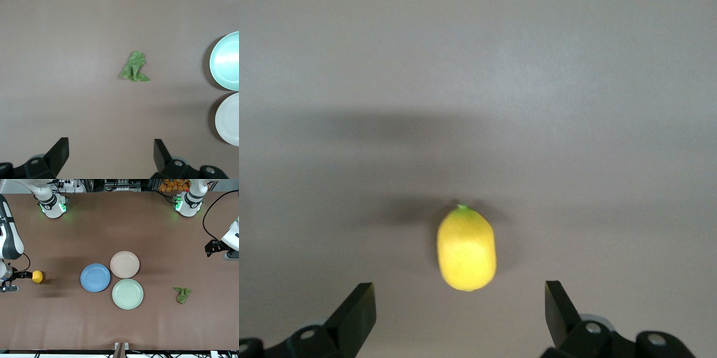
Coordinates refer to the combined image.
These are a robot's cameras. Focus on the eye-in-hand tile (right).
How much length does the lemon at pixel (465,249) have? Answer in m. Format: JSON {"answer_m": 0.086}
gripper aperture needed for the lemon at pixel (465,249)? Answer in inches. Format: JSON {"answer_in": 2.3}
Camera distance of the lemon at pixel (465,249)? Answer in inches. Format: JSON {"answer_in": 10.6}
